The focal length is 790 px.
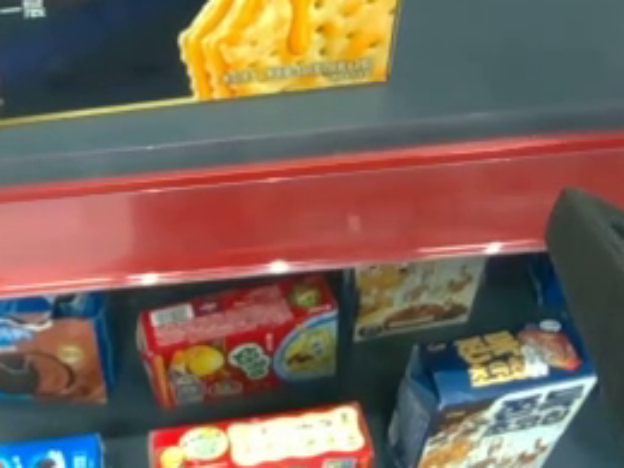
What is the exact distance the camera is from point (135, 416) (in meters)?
0.582

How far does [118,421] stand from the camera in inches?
22.81

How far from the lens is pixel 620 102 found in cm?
27.5

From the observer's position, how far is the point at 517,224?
0.900 ft

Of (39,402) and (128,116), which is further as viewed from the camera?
(39,402)

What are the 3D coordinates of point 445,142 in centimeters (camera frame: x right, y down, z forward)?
(4.2, -2.9, 26.5)

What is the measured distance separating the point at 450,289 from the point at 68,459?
0.310 metres

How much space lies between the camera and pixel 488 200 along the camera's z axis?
0.268 meters

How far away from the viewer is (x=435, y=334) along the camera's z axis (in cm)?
64.6

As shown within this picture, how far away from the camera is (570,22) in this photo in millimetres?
300

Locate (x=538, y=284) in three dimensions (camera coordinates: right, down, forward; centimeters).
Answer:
(17.5, 4.0, 65.5)

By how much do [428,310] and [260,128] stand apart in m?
0.396

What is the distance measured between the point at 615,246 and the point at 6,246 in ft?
0.625

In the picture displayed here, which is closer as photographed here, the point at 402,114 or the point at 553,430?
the point at 402,114

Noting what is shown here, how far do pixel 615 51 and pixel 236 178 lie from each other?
0.142 m

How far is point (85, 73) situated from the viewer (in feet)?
0.807

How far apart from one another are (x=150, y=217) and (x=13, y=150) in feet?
0.167

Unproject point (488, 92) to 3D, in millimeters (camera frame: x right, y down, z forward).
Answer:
(57, -47, 273)

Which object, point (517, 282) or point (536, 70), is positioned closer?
point (536, 70)

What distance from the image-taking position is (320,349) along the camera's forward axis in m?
0.586

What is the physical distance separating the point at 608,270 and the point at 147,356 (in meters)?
0.468
